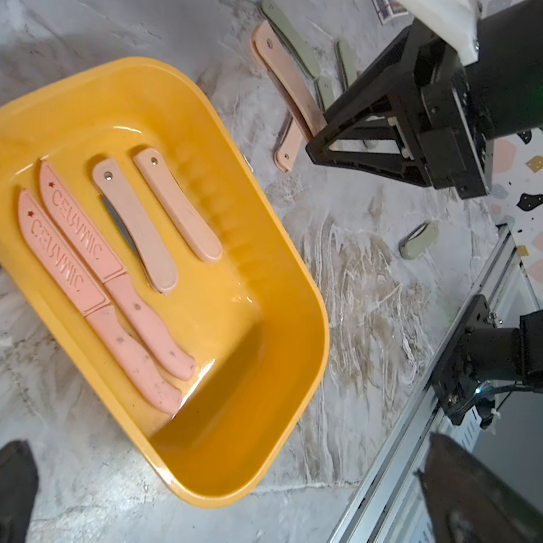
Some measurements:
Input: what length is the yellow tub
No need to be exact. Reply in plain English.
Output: At its longest, the yellow tub measures roughly 24 cm.
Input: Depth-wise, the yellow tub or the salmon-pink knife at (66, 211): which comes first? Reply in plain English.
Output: In this photo, of the yellow tub and the salmon-pink knife at (66, 211), the one closer to the camera is the salmon-pink knife.
